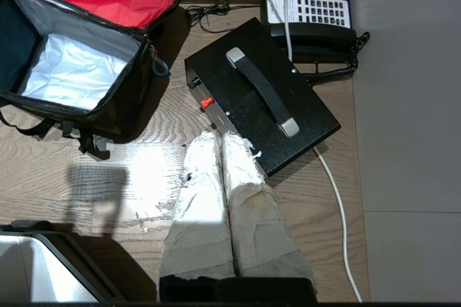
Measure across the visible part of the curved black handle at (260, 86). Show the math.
Real size ~ 20.3 cm
Edges: (231, 49), (296, 133)
Size in pixels = sqrt((296 - 231)**2 + (133 - 49)**2) = 106 px
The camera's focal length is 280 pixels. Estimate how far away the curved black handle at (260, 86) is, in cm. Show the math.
Distance = focal length * real size / size in pixels = 280 * 20.3 / 106 = 53.6 cm
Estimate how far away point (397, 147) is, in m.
0.535
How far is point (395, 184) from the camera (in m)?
0.541
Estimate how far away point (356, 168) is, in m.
0.650
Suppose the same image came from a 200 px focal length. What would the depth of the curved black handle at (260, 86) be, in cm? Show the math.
Distance = focal length * real size / size in pixels = 200 * 20.3 / 106 = 38.3 cm
